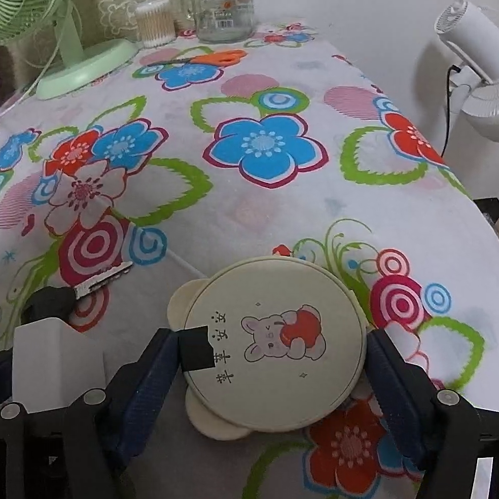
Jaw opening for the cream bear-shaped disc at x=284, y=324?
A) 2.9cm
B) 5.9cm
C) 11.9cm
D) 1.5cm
B)
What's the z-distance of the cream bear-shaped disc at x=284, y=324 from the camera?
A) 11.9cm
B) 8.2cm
A)
